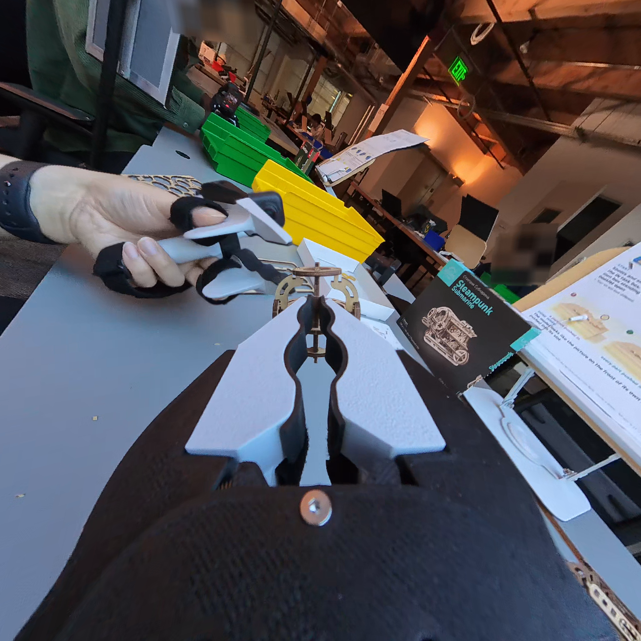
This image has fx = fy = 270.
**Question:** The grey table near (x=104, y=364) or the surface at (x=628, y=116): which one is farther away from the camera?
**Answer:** the surface at (x=628, y=116)

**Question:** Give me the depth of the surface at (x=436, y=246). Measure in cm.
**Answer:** 241.8 cm

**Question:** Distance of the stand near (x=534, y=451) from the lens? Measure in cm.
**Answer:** 47.2 cm

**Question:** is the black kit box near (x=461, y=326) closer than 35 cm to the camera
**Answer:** no

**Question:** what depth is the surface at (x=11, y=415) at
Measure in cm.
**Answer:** 15.9 cm

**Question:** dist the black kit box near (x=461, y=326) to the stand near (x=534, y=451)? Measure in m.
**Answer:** 0.255 m

